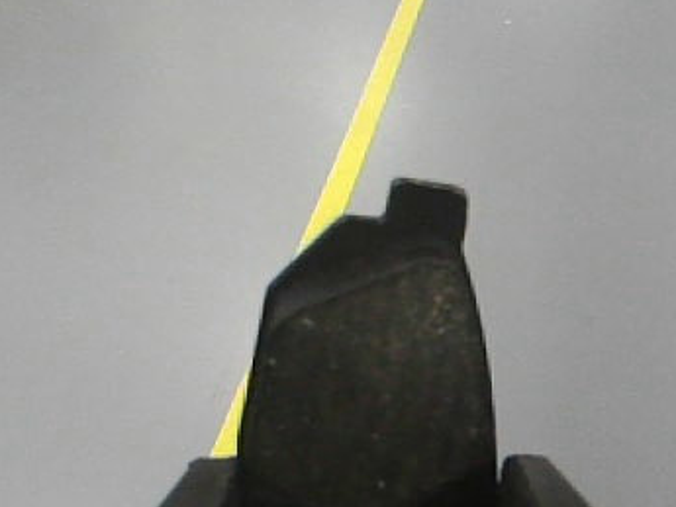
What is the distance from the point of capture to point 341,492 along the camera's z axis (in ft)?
0.409

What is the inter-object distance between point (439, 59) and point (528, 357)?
0.958 m

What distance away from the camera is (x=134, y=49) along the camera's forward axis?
7.703 ft

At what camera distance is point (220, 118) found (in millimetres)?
2084

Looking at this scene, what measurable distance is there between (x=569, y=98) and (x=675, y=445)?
3.117 feet

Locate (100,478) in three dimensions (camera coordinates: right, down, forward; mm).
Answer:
(-330, 315, 1355)

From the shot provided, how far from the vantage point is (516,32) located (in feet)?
7.623

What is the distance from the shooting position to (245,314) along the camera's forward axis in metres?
1.597

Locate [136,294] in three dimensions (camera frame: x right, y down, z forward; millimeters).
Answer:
(-342, 71, 1656)

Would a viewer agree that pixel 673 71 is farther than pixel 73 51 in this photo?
No

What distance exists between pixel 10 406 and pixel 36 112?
2.860ft

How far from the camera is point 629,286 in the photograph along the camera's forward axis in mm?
1607

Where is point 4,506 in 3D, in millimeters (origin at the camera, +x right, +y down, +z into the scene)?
(-453, 345, 1331)

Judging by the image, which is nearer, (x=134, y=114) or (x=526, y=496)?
(x=526, y=496)

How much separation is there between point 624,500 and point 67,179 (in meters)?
1.223

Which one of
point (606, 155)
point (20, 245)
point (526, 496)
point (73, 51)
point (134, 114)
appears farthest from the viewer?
point (73, 51)

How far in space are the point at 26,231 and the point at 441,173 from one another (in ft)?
2.561

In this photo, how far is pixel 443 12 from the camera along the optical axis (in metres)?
2.421

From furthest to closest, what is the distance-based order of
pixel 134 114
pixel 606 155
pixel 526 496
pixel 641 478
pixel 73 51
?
1. pixel 73 51
2. pixel 134 114
3. pixel 606 155
4. pixel 641 478
5. pixel 526 496

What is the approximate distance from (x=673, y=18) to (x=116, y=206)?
1.397 metres

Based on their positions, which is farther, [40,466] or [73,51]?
[73,51]

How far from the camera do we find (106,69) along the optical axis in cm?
227.9

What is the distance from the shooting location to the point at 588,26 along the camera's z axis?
2326 mm
